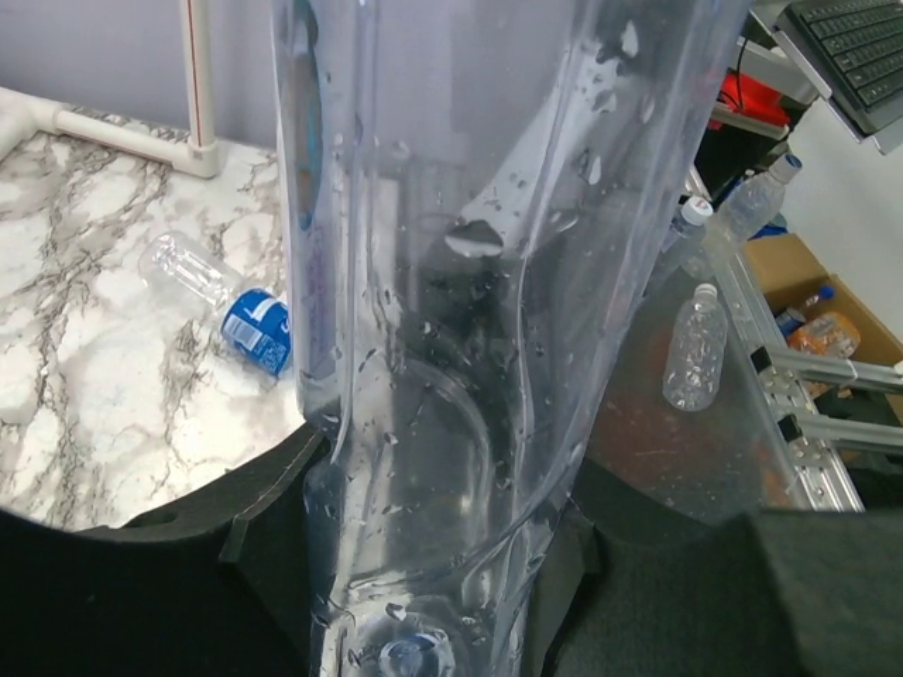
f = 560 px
To hide the cap at (697, 210), which half of the photo should you cover, the left or right?
Answer: Right
Which vertical edge of the picture, left or right, is furthest from the bottle at (692, 381)?
Answer: Left
